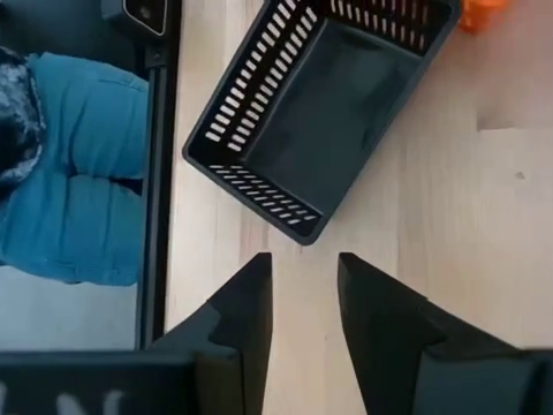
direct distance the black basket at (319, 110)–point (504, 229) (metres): 0.145
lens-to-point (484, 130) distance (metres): 0.231
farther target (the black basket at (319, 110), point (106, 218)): point (106, 218)
